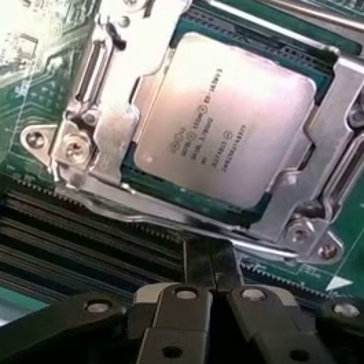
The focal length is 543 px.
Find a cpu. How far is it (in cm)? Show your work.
Location: (226, 121)
Opposite edges: (188, 190), (246, 49)
Apparent size = sqrt((246 - 188)^2 + (190 - 49)^2) = 152 px
Real size: about 4.2 cm
Distance from the camera = focal length * real size / apparent size = 543 * 4.2 / 152 = 15.0 cm
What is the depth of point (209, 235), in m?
0.16
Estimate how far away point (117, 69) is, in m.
0.14
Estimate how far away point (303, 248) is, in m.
0.16
